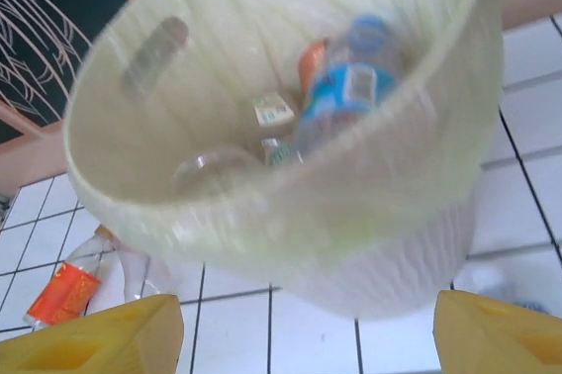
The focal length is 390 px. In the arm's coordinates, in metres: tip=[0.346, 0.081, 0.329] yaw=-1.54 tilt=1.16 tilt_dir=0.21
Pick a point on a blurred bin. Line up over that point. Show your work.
Blurred bin: pixel (378, 226)
Spot straight below the gripper: below the image
Error right in the image ≈ 0.007 m
Error up in the image ≈ 0.058 m
Image right, in the arm's axes = (cos(yaw), sin(yaw)) = (cos(-1.54), sin(-1.54)) = (0.031, -1.000)
Image up, in the arm's axes = (-sin(yaw), cos(yaw)) = (1.000, 0.031)
Move = error right × image right + error up × image up = 0.007 × (0.031, -1.000) + 0.058 × (1.000, 0.031) = (0.058, -0.005) m
Goal = tip + move = (0.346, 0.081) + (0.058, -0.005) = (0.404, 0.076) m
Distance to move = √(0.058² + (-0.005)²) = 0.058 m
Lined up before the move (within 0.02 m)? 0.058 ≥ 0.02, so no
